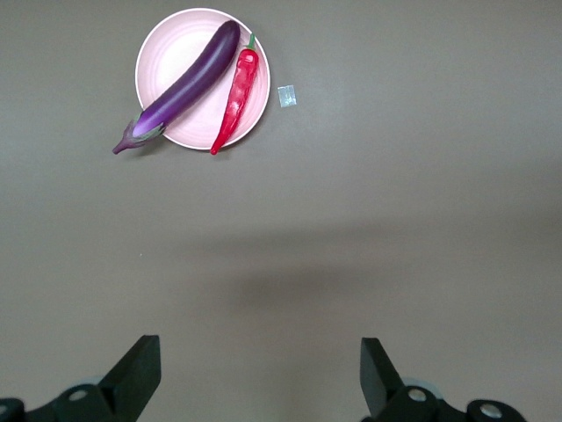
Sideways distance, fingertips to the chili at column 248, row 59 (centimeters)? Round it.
Left by 4 cm.
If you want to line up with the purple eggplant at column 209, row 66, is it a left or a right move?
Left.
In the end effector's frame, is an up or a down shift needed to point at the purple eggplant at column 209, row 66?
Up.
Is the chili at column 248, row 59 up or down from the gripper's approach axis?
Up.
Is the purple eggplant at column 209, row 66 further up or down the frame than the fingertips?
Up.
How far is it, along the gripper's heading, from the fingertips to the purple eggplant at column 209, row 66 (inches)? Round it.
Approximately 13 in.
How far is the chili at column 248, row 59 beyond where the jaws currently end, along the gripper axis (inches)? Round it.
Approximately 13 in.
